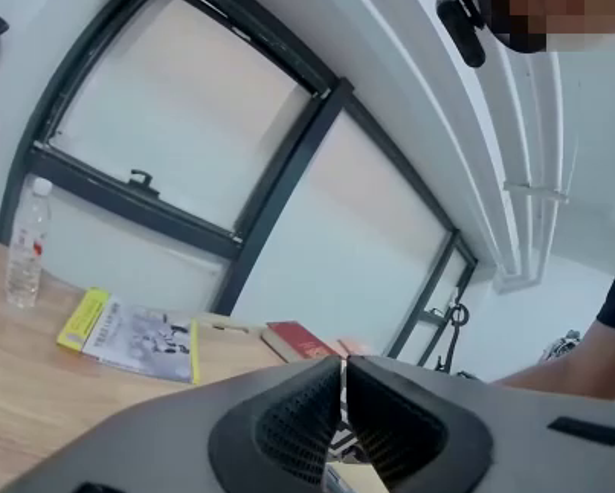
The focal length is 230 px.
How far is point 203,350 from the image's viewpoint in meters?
0.509

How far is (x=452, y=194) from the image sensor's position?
4.730ft

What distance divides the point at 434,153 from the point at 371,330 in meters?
1.404

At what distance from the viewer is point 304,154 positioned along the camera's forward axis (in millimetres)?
949

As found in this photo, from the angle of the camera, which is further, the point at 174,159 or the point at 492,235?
the point at 492,235

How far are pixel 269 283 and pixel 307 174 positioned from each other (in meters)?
0.570

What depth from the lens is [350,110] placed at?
105.9 cm

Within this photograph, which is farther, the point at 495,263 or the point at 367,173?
the point at 495,263

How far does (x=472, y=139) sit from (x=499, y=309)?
2890mm

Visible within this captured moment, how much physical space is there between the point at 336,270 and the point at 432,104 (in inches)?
41.70

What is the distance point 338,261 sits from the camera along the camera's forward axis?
1357 mm

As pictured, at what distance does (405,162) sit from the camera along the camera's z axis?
1335 mm

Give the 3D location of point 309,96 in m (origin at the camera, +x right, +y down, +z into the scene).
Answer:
(-0.009, -0.684, 0.946)

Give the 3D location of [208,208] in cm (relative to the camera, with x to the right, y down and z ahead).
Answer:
(-40.8, -15.4, 91.9)

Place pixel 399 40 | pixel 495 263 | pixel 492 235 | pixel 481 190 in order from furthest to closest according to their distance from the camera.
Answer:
pixel 495 263
pixel 492 235
pixel 481 190
pixel 399 40

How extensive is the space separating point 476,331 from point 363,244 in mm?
2806

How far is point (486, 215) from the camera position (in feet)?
5.357

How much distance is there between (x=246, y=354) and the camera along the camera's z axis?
0.578 metres

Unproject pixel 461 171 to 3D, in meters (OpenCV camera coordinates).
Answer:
(0.980, -0.489, 1.237)

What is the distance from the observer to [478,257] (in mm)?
2384

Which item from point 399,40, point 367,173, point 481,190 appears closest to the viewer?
point 399,40

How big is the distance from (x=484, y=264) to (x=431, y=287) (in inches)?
45.68

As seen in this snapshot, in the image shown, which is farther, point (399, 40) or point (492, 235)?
point (492, 235)
